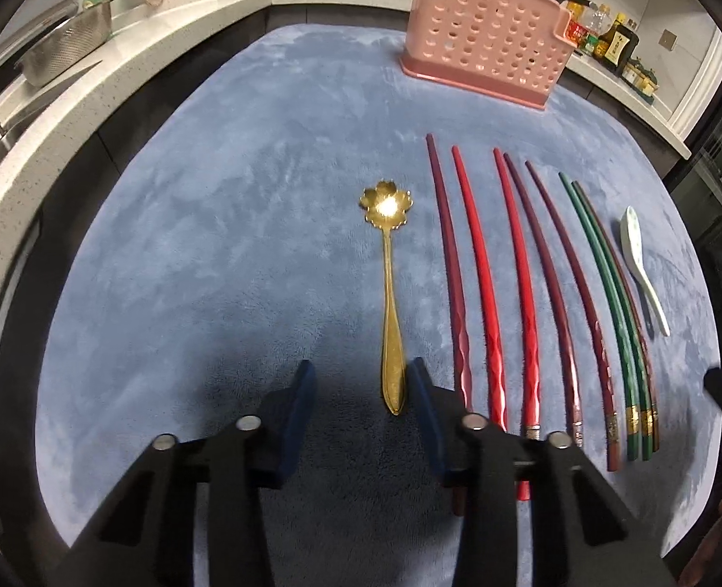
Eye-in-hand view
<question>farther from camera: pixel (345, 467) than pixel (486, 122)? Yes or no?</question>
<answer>No.</answer>
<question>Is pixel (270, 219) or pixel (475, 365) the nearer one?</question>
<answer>Pixel (475, 365).</answer>
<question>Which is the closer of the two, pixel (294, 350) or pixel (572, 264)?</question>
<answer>Pixel (294, 350).</answer>
